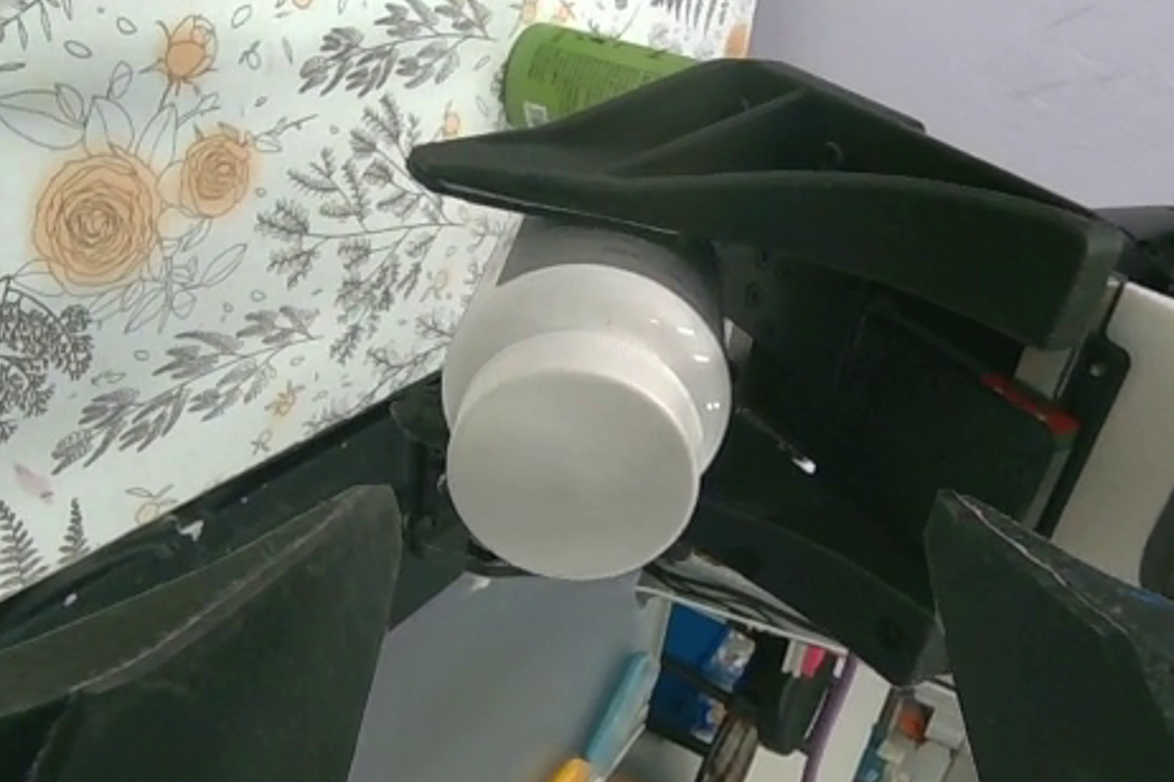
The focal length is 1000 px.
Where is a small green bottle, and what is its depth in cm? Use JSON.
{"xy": [565, 72], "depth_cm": 42.0}
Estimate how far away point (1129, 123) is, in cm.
63.5
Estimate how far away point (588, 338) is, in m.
0.151
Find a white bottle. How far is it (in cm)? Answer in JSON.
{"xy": [585, 371], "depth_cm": 14.4}
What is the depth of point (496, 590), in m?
0.610
